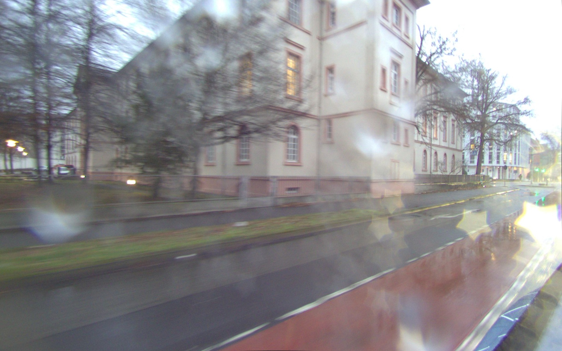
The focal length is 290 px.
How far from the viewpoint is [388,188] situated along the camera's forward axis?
17.2 meters

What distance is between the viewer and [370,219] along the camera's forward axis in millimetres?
9878

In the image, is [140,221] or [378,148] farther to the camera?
[378,148]

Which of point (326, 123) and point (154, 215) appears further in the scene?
point (326, 123)

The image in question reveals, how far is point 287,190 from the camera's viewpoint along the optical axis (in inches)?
654

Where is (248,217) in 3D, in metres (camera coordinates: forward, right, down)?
(8.99, -0.89, 1.35)

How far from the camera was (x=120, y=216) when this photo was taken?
26.5 feet

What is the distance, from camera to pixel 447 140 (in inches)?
1472

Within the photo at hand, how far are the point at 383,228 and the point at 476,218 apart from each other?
6.77 m

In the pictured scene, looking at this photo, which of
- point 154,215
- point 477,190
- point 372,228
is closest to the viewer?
point 154,215

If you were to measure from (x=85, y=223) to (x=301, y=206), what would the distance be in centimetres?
726

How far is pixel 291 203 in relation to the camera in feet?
39.3

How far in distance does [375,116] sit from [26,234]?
15075 mm

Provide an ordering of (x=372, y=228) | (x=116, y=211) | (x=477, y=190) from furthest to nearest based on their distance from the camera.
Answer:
1. (x=477, y=190)
2. (x=372, y=228)
3. (x=116, y=211)

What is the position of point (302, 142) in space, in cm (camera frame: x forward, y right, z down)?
(1752, 151, -171)

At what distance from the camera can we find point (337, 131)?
17652 millimetres

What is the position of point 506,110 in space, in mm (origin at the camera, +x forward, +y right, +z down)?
(35487, 27957, -7211)

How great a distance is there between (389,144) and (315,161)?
4.46 metres

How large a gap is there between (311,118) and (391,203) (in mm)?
7090

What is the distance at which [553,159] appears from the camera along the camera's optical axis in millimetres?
69514

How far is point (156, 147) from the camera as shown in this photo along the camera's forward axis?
14.6 m

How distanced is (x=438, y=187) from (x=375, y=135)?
1063 centimetres

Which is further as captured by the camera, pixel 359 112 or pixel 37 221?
pixel 359 112
